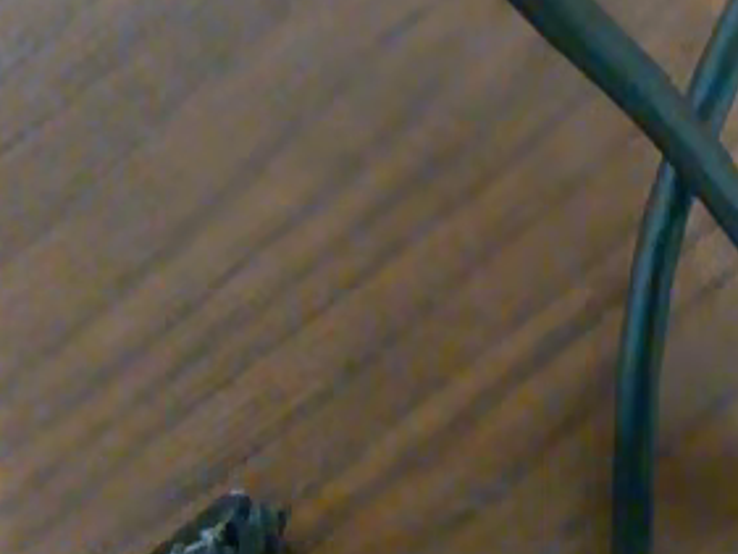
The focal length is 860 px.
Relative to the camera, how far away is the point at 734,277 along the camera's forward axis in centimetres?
9.4

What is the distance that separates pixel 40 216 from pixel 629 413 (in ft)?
0.228

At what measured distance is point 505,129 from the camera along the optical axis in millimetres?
96

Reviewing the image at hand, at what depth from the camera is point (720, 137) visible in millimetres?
95

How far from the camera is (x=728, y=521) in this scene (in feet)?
0.307

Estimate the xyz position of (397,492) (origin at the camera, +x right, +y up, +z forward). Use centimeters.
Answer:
(0.4, -2.4, 9.6)

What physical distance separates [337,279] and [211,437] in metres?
0.022

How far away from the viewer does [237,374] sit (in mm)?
98

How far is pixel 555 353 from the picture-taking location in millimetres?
95

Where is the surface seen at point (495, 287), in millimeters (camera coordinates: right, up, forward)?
(14, -1, 96)

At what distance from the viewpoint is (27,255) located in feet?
0.331

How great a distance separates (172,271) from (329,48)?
0.101ft

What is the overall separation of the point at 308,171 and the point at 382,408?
0.091 feet

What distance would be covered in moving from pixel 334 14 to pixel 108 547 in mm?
65

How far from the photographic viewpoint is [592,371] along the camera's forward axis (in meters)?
0.095

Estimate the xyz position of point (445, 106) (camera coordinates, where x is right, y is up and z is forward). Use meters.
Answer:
(0.009, 0.019, 0.097)

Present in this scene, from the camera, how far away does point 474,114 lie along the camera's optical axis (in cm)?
9.6
